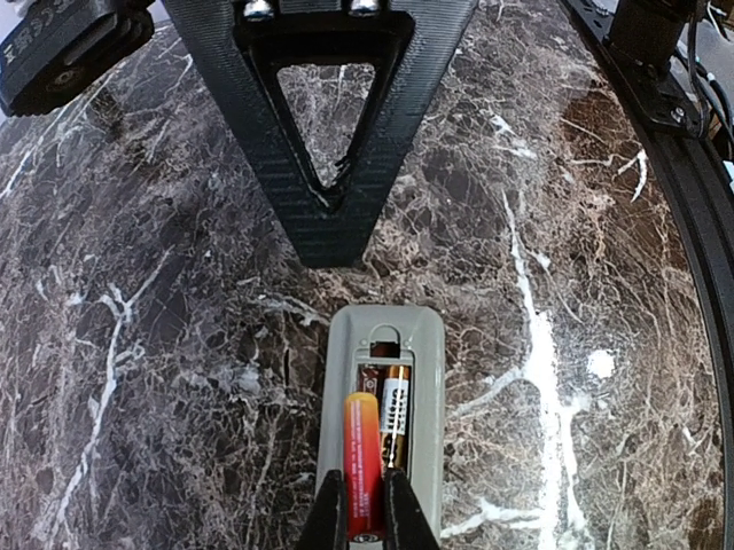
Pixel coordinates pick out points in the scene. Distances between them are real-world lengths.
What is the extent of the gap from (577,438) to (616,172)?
0.168m

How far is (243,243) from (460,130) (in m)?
0.151

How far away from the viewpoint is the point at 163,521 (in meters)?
0.145

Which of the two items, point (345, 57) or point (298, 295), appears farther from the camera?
point (298, 295)

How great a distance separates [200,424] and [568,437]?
16.8 cm

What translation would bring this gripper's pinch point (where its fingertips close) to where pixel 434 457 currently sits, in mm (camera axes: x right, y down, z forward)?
(26, 14, 42)

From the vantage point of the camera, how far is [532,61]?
269 millimetres

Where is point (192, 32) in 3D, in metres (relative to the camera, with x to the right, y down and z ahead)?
(-0.033, -0.049, 0.064)

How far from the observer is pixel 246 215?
21.9 centimetres

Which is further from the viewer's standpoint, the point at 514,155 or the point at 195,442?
the point at 514,155

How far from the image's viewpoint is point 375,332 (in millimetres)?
158

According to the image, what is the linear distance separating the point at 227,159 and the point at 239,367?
140 millimetres

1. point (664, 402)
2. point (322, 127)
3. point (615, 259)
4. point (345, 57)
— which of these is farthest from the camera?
point (322, 127)

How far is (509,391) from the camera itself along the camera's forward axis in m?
0.161

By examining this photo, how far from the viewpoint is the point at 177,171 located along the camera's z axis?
0.244 m

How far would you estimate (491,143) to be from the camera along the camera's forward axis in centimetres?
22.8

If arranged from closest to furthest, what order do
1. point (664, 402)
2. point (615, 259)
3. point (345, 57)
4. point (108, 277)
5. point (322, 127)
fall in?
1. point (345, 57)
2. point (664, 402)
3. point (615, 259)
4. point (108, 277)
5. point (322, 127)

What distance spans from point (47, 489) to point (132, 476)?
68 millimetres

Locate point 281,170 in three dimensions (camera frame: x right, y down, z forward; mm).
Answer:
(-17, -24, 86)

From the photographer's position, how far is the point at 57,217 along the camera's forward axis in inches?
9.57

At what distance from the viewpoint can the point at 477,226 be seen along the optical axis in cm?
20.1

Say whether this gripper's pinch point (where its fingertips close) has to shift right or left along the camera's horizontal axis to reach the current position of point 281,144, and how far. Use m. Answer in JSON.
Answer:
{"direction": "left", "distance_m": 0.019}

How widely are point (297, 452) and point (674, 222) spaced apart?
253mm

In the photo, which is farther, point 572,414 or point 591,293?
point 591,293

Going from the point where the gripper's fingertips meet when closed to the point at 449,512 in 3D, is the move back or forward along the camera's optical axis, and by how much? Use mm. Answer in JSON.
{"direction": "forward", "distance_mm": 48}

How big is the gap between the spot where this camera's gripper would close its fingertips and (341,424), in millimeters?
53

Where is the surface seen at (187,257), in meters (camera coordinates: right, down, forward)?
(-0.097, -0.011, 0.210)
